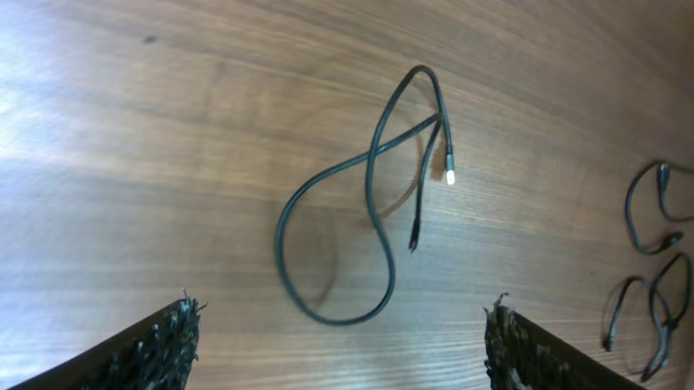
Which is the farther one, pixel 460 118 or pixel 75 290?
pixel 460 118

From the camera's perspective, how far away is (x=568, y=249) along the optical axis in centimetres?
48.1

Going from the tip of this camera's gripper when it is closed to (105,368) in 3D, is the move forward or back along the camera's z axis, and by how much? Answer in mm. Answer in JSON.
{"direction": "back", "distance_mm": 34}

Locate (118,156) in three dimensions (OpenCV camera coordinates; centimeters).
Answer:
(-16.6, -2.9, 25.2)

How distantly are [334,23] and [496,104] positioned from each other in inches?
7.99

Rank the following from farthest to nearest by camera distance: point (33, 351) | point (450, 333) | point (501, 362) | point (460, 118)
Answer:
point (450, 333) → point (460, 118) → point (33, 351) → point (501, 362)

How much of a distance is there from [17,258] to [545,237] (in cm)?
53.2

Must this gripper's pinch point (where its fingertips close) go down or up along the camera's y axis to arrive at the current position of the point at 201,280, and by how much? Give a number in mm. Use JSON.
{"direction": "down", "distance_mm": 35}

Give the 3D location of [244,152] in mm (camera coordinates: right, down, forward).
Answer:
(-84, -36, 288)

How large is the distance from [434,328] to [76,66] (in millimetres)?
405

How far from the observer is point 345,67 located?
1.028ft

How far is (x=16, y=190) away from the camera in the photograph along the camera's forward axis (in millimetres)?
231

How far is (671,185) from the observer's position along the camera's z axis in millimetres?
569

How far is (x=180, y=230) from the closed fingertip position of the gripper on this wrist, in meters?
0.223

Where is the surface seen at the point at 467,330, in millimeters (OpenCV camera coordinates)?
(145, 163, 423)

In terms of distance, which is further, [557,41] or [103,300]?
[557,41]

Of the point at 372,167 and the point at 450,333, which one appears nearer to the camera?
the point at 372,167

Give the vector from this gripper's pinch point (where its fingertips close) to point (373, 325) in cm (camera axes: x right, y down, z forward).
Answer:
(2.8, 10.1, 26.9)

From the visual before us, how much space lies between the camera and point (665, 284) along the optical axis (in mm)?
606

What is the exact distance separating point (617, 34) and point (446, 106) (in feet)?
0.979

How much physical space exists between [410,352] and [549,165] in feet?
0.940

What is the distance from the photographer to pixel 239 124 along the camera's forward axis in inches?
11.15

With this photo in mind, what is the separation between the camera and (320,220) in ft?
1.062

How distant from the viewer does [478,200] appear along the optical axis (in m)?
0.400

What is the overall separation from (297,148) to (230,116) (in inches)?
2.39

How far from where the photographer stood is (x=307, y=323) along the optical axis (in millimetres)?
333

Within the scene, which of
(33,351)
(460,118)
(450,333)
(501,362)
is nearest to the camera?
(501,362)
